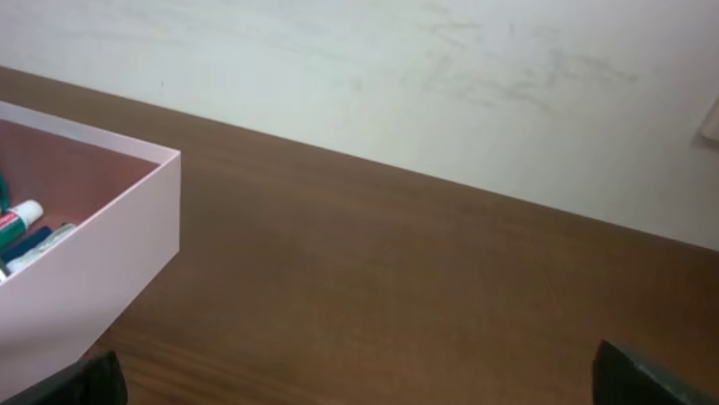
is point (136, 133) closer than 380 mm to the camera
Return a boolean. False
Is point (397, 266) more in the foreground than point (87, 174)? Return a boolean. False
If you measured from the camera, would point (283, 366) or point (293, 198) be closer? Point (283, 366)
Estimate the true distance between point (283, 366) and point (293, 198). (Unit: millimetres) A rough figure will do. 228 mm
